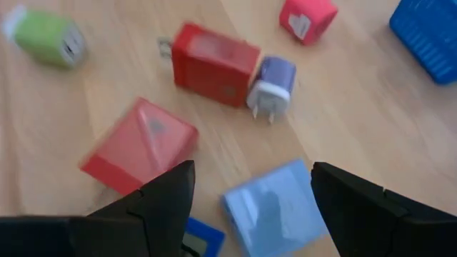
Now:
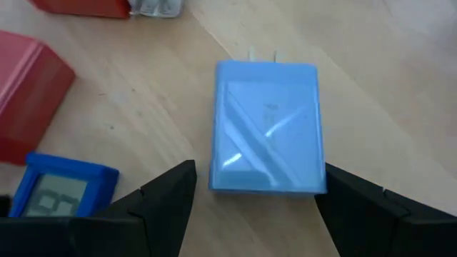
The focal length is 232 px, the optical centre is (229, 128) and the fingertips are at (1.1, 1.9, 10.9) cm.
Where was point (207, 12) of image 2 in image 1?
[297, 119]
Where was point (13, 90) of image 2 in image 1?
[172, 162]
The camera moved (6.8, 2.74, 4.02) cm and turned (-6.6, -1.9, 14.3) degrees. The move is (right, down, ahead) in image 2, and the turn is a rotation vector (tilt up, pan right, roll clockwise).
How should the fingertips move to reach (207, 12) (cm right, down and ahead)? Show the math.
Same point in image 1: (297, 119)
Lens distortion: small
With the camera's turn undone = (297, 119) rotated by (6.6, 1.9, -14.3) degrees = (299, 74)
Parallax in x = 299 - 207 = 92 px
Pixels from centre = 299 - 229 = 70 px
Depth = (focal length × move right - pixels from centre × move ahead) / parallax = (232 × 6.8 - 70 × 4.02) / 92 = (1577.6 - 281.4) / 92 = 1296.2 / 92 = 14.1 cm
Right of the camera = (x - centre x) × depth / focal length = (207 - 229) × 14.1 / 232 = -1.3 cm
Down from the camera = (y - centre y) × depth / focal length = (12 - 128) × 14.1 / 232 = -7.0 cm
Offset = (right, down, depth) - fingertips = (-1.3, -7.0, 14.1) - (1.1, 1.9, 10.9) = (-2.4, -8.9, 3.2) cm
Would the fingertips close on that exact spot? no
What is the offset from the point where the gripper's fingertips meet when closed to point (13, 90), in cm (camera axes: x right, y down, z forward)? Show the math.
Same point in image 1: (172, 162)
Lens distortion: small
With the camera's turn undone = (172, 162) rotated by (6.6, 1.9, -14.3) degrees = (187, 147)
Parallax in x = 187 - 13 = 174 px
Pixels from centre = 187 - 229 = -42 px
Depth = (focal length × move right - pixels from centre × move ahead) / parallax = (232 × 6.8 - (-42) × 4.02) / 174 = (1577.6 - (-168.84)) / 174 = 1746.44 / 174 = 10.0 cm
Right of the camera = (x - centre x) × depth / focal length = (13 - 229) × 10.0 / 232 = -9.3 cm
Down from the camera = (y - centre y) × depth / focal length = (90 - 128) × 10.0 / 232 = -1.6 cm
Offset = (right, down, depth) - fingertips = (-9.3, -1.6, 10.0) - (1.1, 1.9, 10.9) = (-10.4, -3.5, -0.9) cm
Would the fingertips close on that exact spot? no
